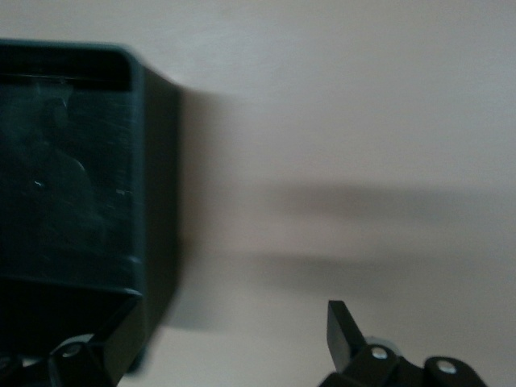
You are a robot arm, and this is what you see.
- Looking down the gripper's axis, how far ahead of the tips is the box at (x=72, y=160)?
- 161 mm.
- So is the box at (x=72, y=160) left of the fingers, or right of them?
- Left.
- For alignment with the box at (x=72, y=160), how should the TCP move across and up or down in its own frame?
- Left by 177 mm; up by 76 mm.
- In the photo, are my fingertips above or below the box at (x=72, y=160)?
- Below.
